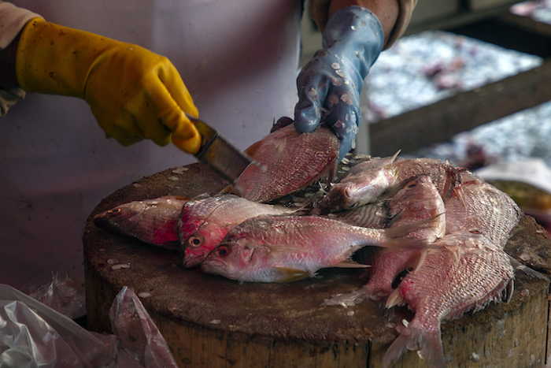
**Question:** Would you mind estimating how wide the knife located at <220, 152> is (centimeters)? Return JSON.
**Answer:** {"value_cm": 3.6}

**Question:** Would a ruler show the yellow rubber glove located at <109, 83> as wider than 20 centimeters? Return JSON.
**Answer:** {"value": false}

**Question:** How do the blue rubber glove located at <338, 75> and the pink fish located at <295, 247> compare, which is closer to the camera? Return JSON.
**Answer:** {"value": "pink fish"}

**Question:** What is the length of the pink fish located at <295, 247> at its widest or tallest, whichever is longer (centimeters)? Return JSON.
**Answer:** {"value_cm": 22.3}

